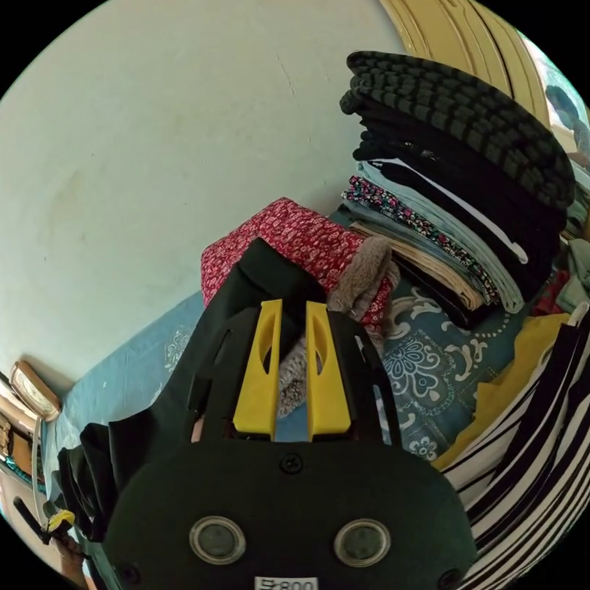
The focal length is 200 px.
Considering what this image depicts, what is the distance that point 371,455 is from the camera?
0.139 feet

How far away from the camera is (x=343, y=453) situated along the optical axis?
4.3 centimetres

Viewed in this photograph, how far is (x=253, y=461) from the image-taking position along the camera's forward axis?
4.1cm

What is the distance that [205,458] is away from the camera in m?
0.040

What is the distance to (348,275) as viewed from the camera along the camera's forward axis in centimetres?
26.3

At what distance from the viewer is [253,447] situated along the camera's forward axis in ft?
0.146
